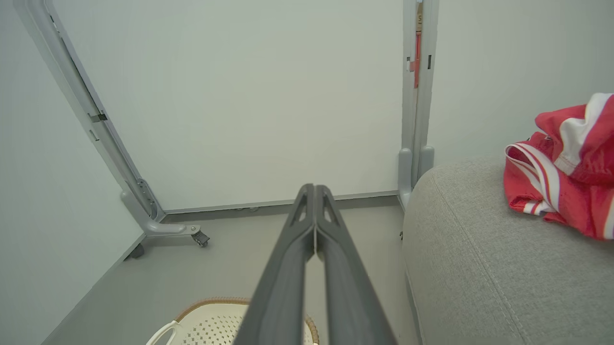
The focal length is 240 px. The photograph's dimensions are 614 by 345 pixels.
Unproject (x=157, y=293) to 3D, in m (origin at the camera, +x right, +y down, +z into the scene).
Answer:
(-0.457, 0.373, 0.709)

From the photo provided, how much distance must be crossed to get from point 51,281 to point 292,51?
0.855 m

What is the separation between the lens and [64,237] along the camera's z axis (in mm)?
593

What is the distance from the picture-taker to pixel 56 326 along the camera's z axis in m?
0.544

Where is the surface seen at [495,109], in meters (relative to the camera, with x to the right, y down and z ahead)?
(0.541, -0.182, 0.654)

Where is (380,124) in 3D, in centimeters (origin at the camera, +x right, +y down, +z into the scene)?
(22.5, -14.5, 71.4)

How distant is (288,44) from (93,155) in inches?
26.00

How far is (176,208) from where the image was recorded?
951mm

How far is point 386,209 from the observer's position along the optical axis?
2.797 feet

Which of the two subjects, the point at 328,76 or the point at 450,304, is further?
the point at 328,76

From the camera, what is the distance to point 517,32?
56.0 centimetres

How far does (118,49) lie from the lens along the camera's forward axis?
66.5cm

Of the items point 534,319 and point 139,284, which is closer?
point 534,319

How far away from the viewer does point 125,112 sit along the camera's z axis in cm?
76.3

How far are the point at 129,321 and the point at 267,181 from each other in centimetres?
56.8

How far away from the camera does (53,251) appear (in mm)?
561

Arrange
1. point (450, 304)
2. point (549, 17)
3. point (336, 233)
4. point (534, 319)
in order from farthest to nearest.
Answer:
1. point (549, 17)
2. point (450, 304)
3. point (534, 319)
4. point (336, 233)

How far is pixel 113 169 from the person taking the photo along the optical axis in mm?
746

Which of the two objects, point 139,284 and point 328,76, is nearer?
point 328,76

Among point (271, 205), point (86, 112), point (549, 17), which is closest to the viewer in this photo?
point (549, 17)

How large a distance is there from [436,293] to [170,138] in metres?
0.852

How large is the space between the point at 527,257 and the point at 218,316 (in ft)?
1.752

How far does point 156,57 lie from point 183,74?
88mm
